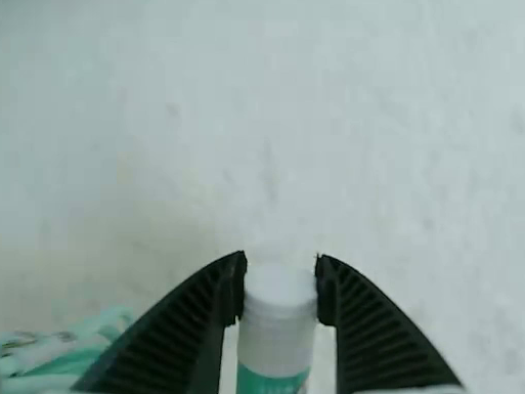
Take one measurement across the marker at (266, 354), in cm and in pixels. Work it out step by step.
Physical span ≈ 2.2 cm
Endpoints: (238, 353), (312, 358)
Span in the image = √((312 - 238)² + (358 - 353)²) = 74 px
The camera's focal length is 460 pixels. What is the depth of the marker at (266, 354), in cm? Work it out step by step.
Distance from the camera = focal length × physical span / span in the image = 460 × 2.2 / 74 = 13.7 cm
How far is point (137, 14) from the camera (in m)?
0.304
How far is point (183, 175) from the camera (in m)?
0.281
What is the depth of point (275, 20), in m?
0.281
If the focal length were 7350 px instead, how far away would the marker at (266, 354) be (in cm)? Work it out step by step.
Distance from the camera = focal length × physical span / span in the image = 7350 × 2.2 / 74 = 218.5 cm
